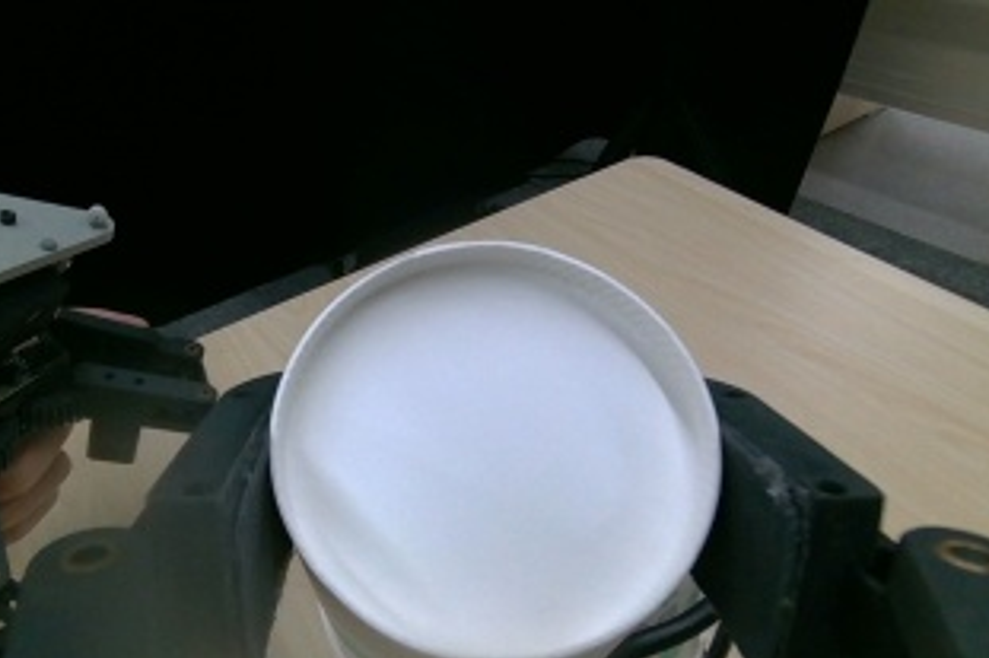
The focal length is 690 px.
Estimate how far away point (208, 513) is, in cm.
7.0
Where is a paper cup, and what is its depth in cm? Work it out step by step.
Location: (497, 427)
Opposite edges: (317, 323), (638, 622)
Size in pixels = sqrt((638 - 317)**2 + (622 - 323)**2) = 439 px
True size ~ 5.2 cm
Depth = focal length * true size / size in pixels = 690 * 5.2 / 439 = 8.2 cm
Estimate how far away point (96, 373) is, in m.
0.24
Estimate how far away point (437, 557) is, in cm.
8.0
